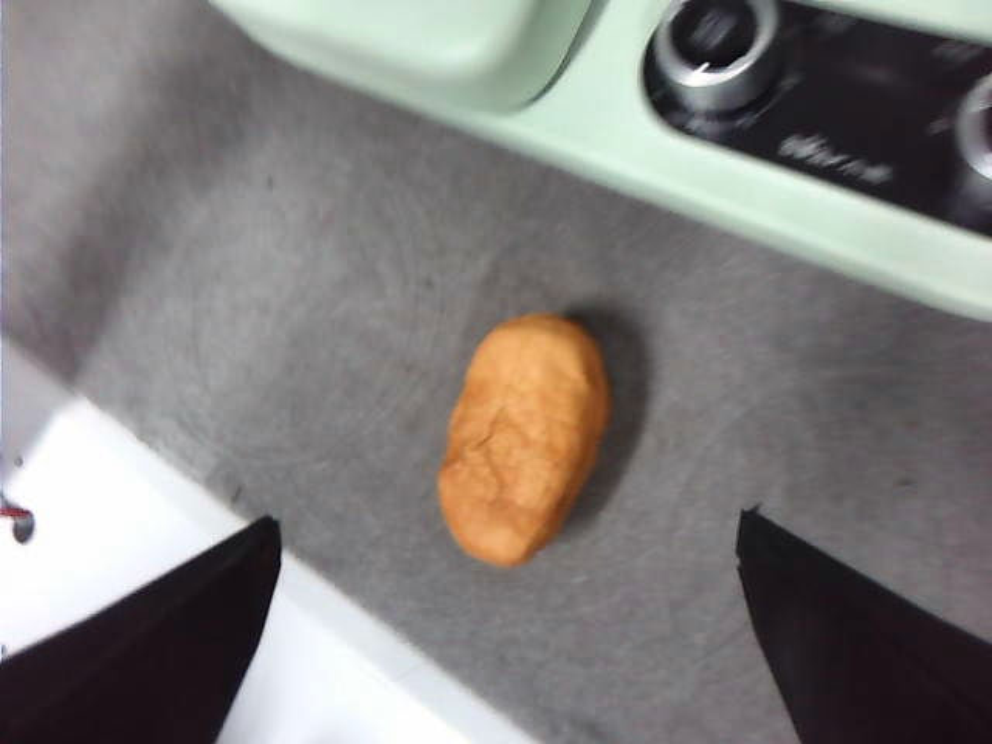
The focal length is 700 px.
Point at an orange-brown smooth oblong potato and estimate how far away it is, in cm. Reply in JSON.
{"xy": [532, 411], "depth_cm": 24.1}
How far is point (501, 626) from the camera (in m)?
0.285
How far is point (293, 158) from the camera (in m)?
0.352
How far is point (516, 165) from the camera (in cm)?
30.3
